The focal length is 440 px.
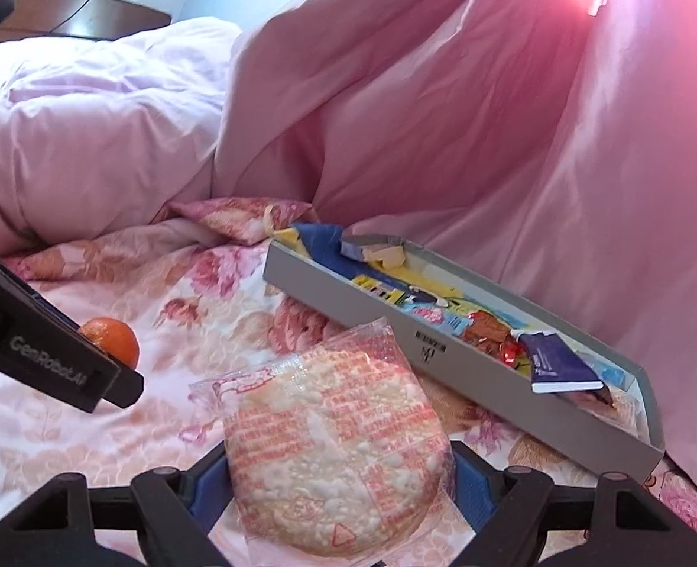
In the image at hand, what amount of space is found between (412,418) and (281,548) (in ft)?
0.179

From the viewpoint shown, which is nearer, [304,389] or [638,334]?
[304,389]

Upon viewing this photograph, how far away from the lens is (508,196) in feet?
1.900

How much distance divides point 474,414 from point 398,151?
0.380 metres

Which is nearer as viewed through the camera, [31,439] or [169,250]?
[31,439]

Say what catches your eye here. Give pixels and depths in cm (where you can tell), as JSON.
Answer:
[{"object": "tangerine", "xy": [113, 338], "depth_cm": 17.7}, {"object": "wooden nightstand", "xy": [100, 14], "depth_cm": 96.9}, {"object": "clear wrapper", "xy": [331, 455]}]

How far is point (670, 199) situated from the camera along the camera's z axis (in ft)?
1.344

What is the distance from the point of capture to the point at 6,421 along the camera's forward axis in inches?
7.81

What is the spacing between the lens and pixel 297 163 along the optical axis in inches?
22.01

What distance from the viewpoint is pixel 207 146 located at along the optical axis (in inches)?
19.35

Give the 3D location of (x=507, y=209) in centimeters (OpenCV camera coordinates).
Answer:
(21.8, -10.6, 57.3)

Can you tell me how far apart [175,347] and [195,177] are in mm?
234

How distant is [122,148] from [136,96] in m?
0.094

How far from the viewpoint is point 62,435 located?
0.710 feet

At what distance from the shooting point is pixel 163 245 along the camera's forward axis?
46.8cm

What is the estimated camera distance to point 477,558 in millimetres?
57

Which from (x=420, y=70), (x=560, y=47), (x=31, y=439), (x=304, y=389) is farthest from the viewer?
(x=560, y=47)

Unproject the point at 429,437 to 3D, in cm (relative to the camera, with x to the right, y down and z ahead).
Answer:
(2.4, 4.5, 12.2)
